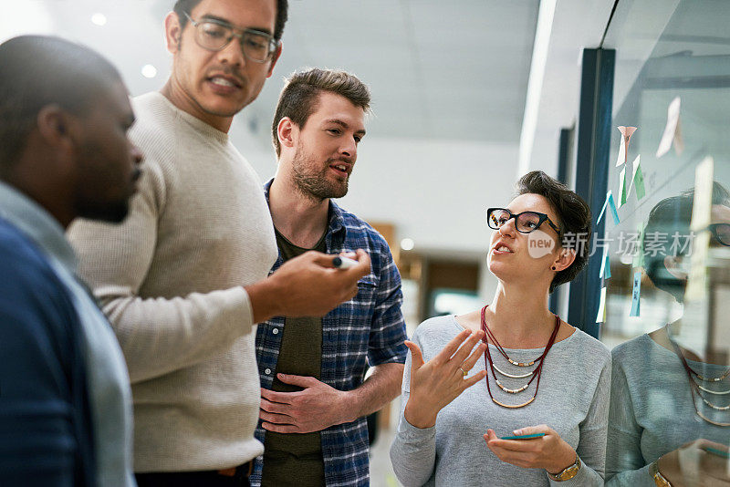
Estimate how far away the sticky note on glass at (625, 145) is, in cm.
186.3
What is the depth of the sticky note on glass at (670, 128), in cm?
148.0
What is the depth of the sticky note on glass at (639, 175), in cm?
170.2
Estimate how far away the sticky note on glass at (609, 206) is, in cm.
196.8
